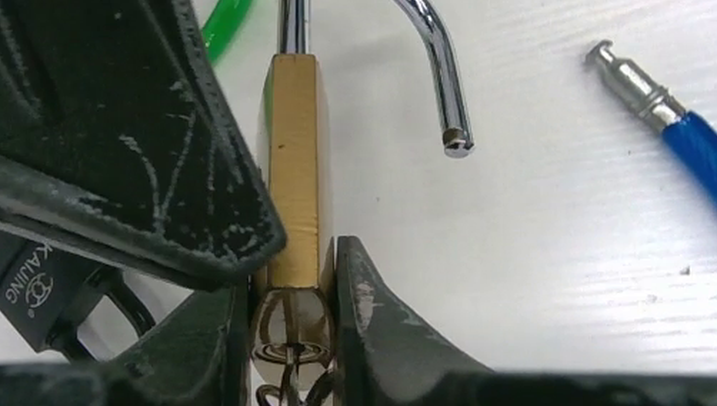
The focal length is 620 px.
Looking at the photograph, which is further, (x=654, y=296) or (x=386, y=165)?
(x=386, y=165)

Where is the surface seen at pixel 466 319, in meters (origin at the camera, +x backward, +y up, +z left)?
(-0.214, -0.039, -0.036)

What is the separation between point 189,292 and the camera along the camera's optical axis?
246 mm

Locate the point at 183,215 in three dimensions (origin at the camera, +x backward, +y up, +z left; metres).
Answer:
(-0.082, -0.002, 0.024)

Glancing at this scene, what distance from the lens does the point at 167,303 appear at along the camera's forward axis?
24.8 cm

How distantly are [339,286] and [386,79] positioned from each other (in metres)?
0.125

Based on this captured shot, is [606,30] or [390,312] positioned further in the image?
[606,30]

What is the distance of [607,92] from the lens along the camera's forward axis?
0.656ft

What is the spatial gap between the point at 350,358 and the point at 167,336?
2.7cm

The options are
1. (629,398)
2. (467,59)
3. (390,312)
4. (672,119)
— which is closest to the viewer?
(629,398)

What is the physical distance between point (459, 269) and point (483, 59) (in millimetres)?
72

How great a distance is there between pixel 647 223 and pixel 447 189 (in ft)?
0.203

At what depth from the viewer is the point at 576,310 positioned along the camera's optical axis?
204 mm

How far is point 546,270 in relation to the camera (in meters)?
0.207

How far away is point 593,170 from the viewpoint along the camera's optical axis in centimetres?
20.2

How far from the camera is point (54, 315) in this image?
9.27 inches

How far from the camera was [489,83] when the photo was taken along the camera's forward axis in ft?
0.690

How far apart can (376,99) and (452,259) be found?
0.203 feet

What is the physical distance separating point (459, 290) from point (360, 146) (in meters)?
0.061

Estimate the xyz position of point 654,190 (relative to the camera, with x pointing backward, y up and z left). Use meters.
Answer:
(-0.197, 0.004, -0.090)

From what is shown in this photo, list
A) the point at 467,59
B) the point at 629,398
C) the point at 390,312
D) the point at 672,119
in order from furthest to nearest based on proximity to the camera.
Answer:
the point at 467,59
the point at 672,119
the point at 390,312
the point at 629,398

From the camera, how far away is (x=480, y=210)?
0.696ft
